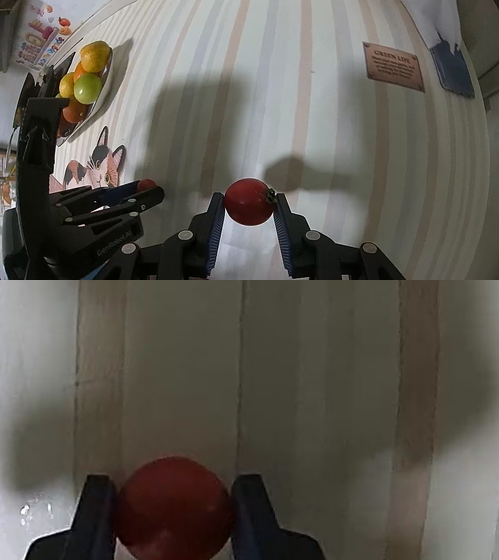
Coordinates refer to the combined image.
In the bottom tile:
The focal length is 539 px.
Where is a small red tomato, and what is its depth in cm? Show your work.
Location: (174, 515)
Endpoints: (133, 471), (213, 556)
Size in pixels = sqrt((213 - 133)^2 + (556 - 471)^2) = 117 px
True size ≈ 2.6 cm
Distance from the camera = focal length * true size / size in pixels = 539 * 2.6 / 117 = 12.0 cm
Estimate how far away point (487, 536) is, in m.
0.139
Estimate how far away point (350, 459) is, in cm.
13.5
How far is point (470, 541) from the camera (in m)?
0.138
